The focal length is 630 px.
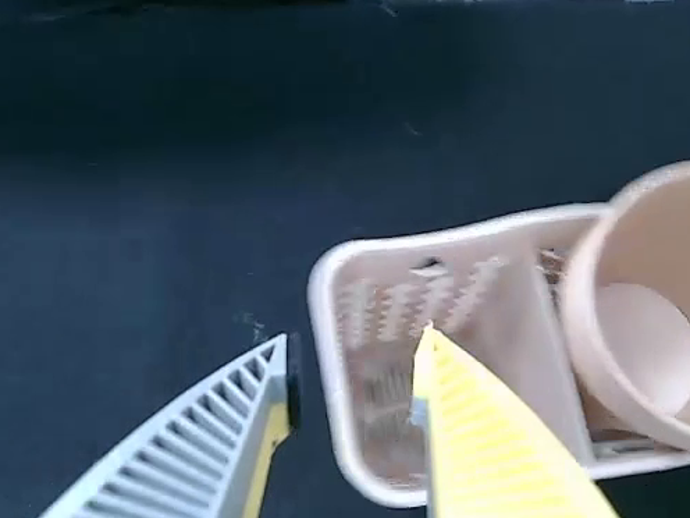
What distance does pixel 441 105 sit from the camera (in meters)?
0.402

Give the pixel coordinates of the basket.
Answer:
(370,290)

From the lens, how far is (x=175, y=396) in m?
0.340

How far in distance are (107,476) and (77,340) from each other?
11.36 inches

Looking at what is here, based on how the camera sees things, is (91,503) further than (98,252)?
No

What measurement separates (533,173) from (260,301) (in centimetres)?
18.1

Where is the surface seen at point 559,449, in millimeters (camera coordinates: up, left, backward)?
(-28, -31, -94)

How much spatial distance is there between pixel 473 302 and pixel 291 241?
122 millimetres

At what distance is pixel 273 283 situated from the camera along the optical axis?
363 millimetres

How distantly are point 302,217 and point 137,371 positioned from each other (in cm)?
12.7

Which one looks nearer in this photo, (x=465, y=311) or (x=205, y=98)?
(x=465, y=311)

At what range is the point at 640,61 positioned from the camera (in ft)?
1.356

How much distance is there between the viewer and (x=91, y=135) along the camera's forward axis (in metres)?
0.393

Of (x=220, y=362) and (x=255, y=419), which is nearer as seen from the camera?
(x=255, y=419)

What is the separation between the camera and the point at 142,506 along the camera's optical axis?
0.277 ft

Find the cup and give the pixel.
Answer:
[676, 305]

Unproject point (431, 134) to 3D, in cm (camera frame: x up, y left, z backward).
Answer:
(7.8, -5.4, -39.5)

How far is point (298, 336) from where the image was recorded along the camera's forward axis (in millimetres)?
354

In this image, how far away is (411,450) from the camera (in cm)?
32.8
